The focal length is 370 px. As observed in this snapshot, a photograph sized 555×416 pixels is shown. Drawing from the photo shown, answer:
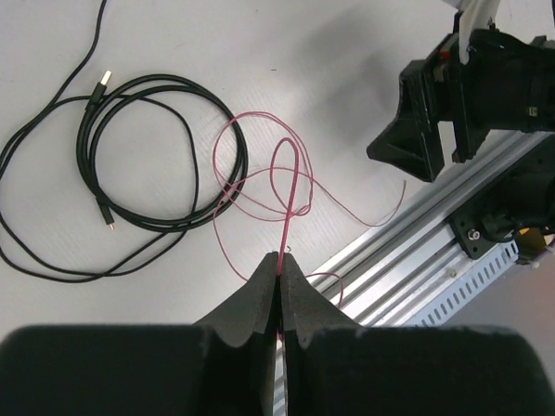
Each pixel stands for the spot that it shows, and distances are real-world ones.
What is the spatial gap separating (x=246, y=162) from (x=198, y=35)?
0.128 m

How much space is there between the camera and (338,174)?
0.402 metres

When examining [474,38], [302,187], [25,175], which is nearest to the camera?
[474,38]

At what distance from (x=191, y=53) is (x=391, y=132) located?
0.659 feet

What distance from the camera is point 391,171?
42.0 centimetres

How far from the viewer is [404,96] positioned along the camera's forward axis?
0.880ft

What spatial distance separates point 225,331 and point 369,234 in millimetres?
371

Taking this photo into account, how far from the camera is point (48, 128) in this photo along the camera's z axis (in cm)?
32.5

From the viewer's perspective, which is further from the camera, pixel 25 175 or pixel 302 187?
pixel 302 187

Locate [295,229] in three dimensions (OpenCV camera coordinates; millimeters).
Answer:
(20, 24, 396)

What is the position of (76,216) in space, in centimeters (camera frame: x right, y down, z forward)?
(-18.6, 0.8, 33.7)

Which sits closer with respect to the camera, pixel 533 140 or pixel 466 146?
pixel 466 146

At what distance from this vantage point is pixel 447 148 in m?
0.430

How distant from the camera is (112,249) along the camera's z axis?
1.143 ft

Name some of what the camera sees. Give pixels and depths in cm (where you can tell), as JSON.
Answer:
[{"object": "red wire", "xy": [286, 232]}, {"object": "aluminium rail", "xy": [419, 230], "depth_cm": 44.0}, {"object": "black cable", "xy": [160, 79]}]

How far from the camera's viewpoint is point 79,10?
0.323 meters

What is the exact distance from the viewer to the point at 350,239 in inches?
16.33

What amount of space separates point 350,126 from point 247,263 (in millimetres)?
185
